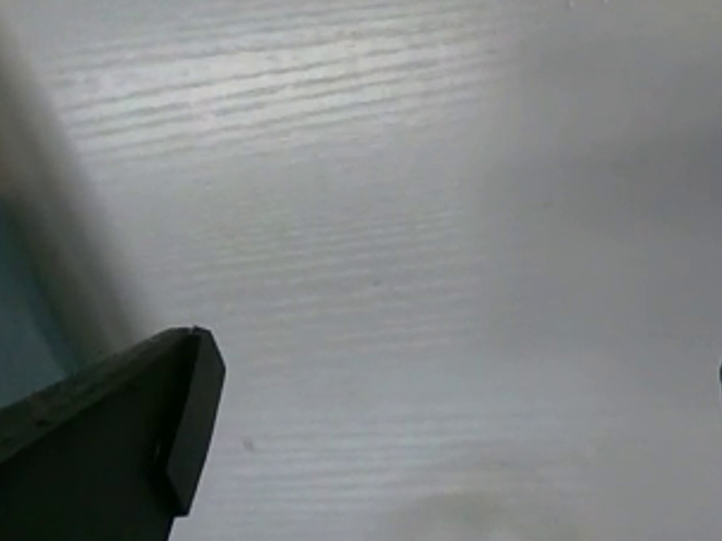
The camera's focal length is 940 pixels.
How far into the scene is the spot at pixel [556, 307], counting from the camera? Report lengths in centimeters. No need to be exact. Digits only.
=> 27
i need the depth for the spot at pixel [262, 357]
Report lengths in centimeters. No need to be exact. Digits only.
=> 30
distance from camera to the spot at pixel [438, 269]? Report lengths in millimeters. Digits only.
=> 277
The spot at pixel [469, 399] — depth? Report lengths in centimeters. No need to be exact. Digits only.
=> 29
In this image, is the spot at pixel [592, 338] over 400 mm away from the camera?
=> No.
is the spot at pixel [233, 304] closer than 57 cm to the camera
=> Yes.
